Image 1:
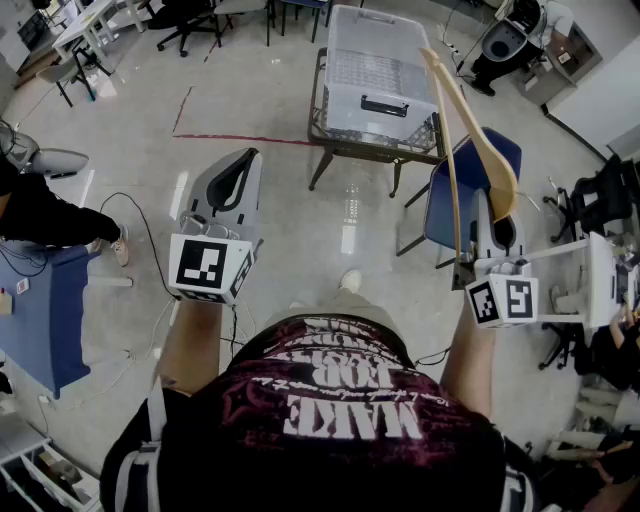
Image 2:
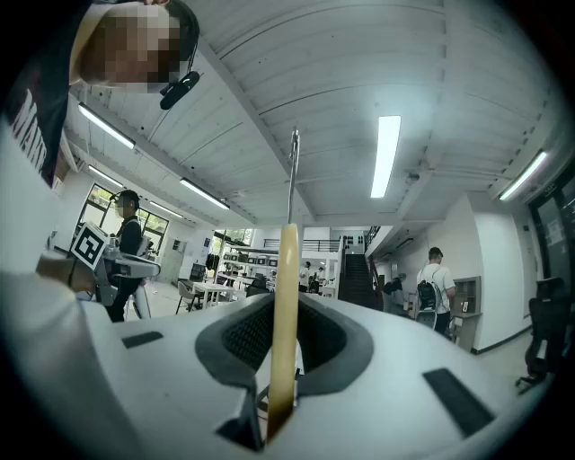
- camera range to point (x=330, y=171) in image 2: 189 cm.
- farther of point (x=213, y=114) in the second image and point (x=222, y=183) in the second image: Point (x=222, y=183) in the second image.
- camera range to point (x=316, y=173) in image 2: 200 cm.
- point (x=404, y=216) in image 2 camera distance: 242 cm.
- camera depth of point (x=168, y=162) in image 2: 181 cm.
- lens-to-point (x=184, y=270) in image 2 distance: 476 cm.
